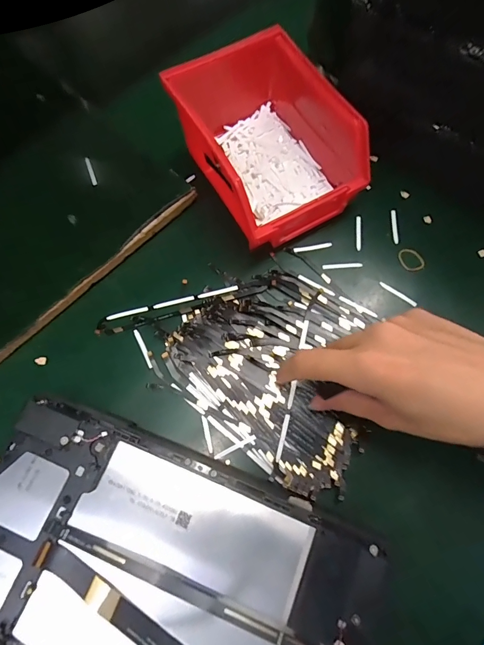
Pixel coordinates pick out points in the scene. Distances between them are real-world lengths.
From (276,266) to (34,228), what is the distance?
19.8cm

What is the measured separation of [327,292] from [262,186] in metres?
0.107

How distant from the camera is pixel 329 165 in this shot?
314 millimetres

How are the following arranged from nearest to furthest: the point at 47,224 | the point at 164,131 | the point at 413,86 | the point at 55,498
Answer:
1. the point at 55,498
2. the point at 413,86
3. the point at 47,224
4. the point at 164,131

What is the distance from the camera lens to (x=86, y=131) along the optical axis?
0.346 meters

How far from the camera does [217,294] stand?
29.5 cm

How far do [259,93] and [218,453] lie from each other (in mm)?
310

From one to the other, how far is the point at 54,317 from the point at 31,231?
0.261 feet

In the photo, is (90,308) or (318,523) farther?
(90,308)

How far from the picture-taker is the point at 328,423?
259mm

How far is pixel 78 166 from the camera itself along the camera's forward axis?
32.8 centimetres

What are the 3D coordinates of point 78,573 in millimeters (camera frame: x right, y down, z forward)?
(-93, 142, 212)

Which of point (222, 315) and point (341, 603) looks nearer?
point (341, 603)

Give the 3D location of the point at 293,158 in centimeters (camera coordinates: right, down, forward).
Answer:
(4.5, -14.2, 32.4)

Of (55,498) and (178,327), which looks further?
(178,327)

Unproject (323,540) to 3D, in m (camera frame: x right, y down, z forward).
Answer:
(0.047, 0.125, 0.216)

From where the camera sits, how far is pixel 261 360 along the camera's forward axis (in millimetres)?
272

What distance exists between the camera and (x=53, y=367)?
0.279 meters

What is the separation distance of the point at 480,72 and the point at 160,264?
0.253 m

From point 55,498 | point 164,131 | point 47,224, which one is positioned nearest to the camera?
point 55,498

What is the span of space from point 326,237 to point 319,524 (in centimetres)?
21.3

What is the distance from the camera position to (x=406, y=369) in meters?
0.187

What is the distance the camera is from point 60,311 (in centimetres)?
28.3
